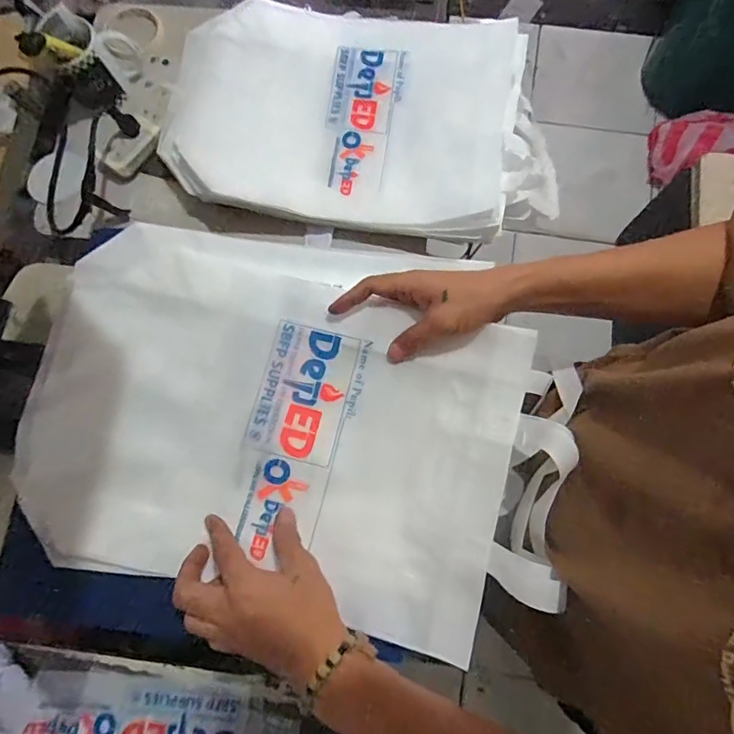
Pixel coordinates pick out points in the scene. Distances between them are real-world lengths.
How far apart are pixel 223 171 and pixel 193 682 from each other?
59.0 cm

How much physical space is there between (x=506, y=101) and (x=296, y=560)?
57.4cm

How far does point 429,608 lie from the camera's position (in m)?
0.43

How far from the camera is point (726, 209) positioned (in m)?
1.07

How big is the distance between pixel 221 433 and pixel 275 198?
1.015ft

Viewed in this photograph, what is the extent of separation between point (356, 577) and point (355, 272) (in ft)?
0.95

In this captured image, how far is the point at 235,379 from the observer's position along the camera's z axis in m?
0.48

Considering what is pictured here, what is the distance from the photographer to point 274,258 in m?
0.50

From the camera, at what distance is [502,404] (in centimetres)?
44.5

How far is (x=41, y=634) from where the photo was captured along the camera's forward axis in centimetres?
57.9

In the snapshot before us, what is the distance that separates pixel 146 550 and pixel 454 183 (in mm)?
516

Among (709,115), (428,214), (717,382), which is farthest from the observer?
(709,115)

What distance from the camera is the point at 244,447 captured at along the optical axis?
0.47 metres

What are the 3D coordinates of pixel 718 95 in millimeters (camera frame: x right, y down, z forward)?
(954, -736, 1252)

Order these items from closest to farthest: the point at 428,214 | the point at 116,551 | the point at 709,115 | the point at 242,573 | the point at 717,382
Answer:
the point at 717,382 → the point at 242,573 → the point at 116,551 → the point at 428,214 → the point at 709,115

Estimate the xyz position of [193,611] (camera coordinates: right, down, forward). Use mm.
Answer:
(-136, 192, 405)

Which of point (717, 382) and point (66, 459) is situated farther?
point (66, 459)

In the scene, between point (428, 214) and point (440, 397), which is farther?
point (428, 214)

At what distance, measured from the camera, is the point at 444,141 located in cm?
61.0

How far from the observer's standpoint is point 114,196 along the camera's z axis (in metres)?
0.68

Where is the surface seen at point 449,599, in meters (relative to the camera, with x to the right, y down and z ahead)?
(0.071, 0.195, 0.422)

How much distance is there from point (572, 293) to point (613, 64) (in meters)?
1.51

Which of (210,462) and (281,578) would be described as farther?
(210,462)
